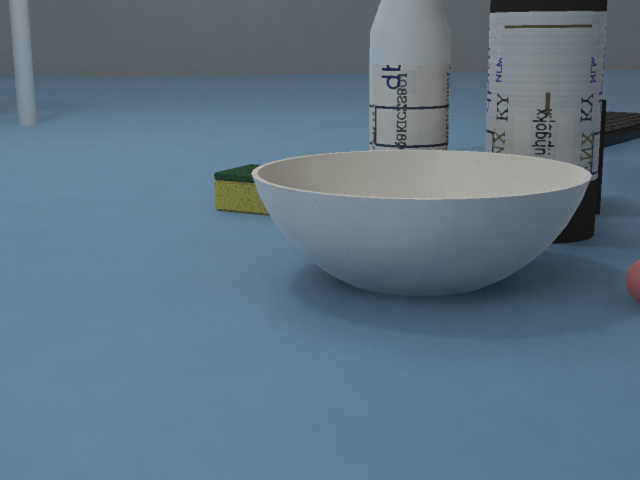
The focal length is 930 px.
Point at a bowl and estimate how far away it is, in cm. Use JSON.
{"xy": [420, 228], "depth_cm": 44.0}
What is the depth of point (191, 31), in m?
3.187
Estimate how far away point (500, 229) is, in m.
0.447
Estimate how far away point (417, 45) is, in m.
0.661
